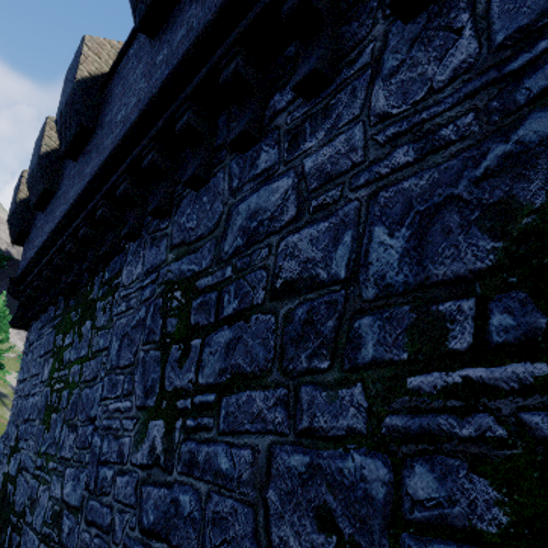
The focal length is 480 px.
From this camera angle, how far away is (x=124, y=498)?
204 inches

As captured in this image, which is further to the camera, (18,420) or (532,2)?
(18,420)

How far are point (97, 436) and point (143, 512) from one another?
6.81 ft

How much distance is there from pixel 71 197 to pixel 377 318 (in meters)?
8.40

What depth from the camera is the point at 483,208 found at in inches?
102

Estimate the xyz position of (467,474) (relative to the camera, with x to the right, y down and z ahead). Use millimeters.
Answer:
(908, 947, 2154)

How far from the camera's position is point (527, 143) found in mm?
2520

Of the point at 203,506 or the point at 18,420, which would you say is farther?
the point at 18,420

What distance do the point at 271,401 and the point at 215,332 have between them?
1222 mm

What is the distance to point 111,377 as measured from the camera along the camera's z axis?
6.66 meters

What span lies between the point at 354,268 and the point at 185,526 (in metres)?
2.71

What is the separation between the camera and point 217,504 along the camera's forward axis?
3691mm

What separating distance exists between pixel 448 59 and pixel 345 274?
4.60ft

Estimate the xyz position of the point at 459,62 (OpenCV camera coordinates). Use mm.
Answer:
(1086, -1201, 3085)

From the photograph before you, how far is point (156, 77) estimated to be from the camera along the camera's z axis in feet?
22.1

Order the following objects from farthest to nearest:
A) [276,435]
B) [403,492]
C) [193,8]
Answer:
1. [193,8]
2. [276,435]
3. [403,492]

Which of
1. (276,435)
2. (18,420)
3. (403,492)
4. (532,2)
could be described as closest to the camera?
(403,492)

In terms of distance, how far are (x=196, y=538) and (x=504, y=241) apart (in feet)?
10.8

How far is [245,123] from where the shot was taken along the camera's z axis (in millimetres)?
4839

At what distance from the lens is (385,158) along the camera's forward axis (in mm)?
3355

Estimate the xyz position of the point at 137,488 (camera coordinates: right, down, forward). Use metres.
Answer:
(-1.51, 2.36, 4.99)

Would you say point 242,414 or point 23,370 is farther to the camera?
point 23,370

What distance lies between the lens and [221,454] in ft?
12.6
